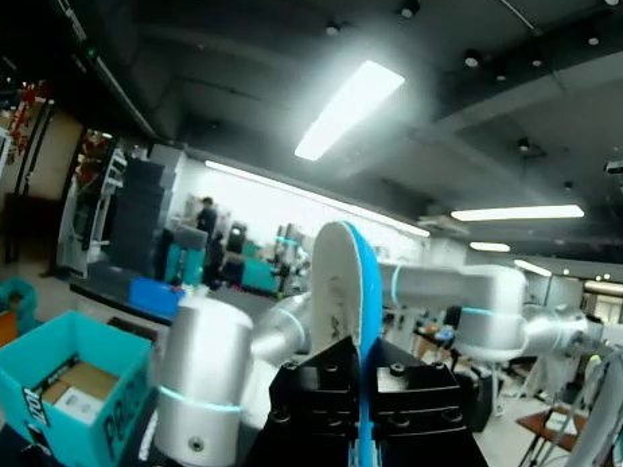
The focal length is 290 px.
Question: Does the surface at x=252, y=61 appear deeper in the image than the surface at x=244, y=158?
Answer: nope

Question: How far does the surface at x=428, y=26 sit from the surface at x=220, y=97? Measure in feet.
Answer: Best guess: 9.9 feet.

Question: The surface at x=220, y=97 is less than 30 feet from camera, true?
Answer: yep

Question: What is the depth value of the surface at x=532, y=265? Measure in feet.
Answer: I'd say 12.8 feet.

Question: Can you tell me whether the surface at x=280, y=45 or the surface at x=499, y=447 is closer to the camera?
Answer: The surface at x=499, y=447 is closest.

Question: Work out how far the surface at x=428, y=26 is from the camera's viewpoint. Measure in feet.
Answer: That's 5.2 feet.

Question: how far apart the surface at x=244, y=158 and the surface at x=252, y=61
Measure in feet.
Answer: Roughly 6.5 feet in a straight line.

